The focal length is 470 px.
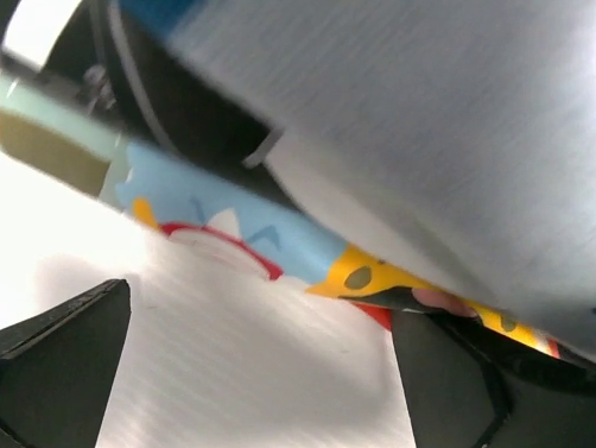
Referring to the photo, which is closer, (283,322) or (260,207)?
(260,207)

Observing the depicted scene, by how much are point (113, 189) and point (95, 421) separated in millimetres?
63

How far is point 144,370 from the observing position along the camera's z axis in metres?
0.16

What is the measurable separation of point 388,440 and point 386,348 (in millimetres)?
34

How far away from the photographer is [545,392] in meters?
0.06

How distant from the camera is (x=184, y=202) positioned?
10.3cm

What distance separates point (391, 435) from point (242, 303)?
7.1 cm

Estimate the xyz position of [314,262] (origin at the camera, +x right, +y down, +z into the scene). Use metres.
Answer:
(0.003, 0.008, 0.104)

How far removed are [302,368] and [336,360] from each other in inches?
0.49

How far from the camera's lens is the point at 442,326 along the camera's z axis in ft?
0.34

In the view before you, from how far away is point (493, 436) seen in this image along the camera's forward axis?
0.257 ft

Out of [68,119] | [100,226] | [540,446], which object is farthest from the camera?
[100,226]

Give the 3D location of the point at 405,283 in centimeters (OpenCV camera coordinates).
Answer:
(2.4, 1.3, 10.5)

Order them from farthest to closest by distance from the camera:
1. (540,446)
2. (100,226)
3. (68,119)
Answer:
(100,226)
(68,119)
(540,446)

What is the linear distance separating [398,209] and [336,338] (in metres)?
0.10

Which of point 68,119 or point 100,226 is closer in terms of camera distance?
point 68,119

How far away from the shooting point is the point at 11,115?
101 mm

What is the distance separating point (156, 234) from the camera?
15.9 cm

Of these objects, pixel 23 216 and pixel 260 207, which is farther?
pixel 23 216

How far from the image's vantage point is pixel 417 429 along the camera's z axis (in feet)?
0.39

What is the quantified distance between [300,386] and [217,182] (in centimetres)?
9.4

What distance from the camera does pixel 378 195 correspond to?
7.3 cm

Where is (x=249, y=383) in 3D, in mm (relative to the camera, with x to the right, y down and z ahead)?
(-17, 56, 163)
